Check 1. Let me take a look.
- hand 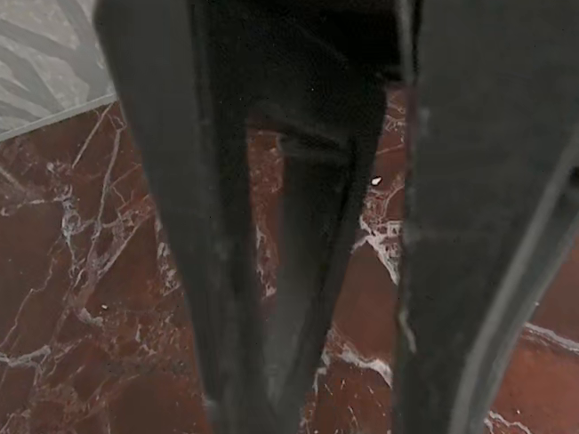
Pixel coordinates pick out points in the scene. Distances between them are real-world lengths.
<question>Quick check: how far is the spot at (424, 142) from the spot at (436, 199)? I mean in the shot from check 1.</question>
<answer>0.6 cm</answer>
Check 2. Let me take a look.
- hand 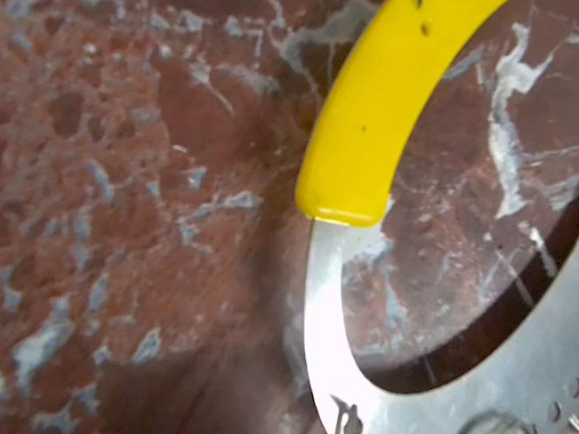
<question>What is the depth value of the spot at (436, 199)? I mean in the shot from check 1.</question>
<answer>6.8 cm</answer>
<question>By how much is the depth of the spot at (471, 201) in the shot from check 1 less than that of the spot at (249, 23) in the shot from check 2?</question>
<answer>5.0 cm</answer>
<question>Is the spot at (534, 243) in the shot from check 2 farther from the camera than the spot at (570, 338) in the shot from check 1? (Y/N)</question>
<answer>N</answer>
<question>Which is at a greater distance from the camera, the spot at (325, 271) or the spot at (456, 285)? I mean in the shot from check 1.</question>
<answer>the spot at (325, 271)</answer>
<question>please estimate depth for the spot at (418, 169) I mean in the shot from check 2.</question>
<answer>12.7 cm</answer>
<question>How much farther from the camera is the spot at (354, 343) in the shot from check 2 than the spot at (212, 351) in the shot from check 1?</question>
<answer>2.9 cm</answer>
